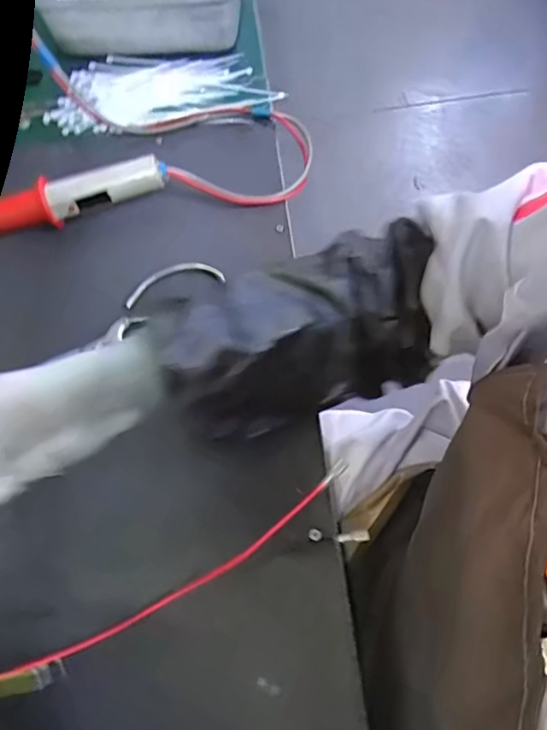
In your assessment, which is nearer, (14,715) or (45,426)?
(45,426)

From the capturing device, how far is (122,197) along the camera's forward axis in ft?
1.577

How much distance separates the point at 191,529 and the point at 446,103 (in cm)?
153.7

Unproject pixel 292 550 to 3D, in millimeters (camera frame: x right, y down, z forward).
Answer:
(14, 133, 369)

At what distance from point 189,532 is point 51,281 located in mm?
317

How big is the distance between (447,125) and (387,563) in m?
1.457

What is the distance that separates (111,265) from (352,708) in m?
0.442

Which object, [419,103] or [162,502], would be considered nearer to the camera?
[162,502]

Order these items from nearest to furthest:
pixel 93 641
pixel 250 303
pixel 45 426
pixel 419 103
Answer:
pixel 45 426
pixel 250 303
pixel 93 641
pixel 419 103

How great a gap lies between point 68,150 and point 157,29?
0.558 ft

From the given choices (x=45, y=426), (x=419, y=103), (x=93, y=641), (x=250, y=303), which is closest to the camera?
(x=45, y=426)

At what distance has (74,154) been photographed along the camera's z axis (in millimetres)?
548

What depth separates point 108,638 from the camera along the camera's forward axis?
1.140ft

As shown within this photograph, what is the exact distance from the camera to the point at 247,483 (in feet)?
1.251

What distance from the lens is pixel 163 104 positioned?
0.561m

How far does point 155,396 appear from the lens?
28.9 cm

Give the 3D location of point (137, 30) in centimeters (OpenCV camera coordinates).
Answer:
(-15.2, -37.2, 57.4)

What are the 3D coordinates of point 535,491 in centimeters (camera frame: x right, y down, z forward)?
(10.4, 5.0, 20.5)

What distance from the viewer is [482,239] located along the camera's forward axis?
0.902ft

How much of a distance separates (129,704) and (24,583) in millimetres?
106

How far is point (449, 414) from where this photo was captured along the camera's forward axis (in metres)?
0.442

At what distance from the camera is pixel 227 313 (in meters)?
0.299

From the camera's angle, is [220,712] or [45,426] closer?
[45,426]
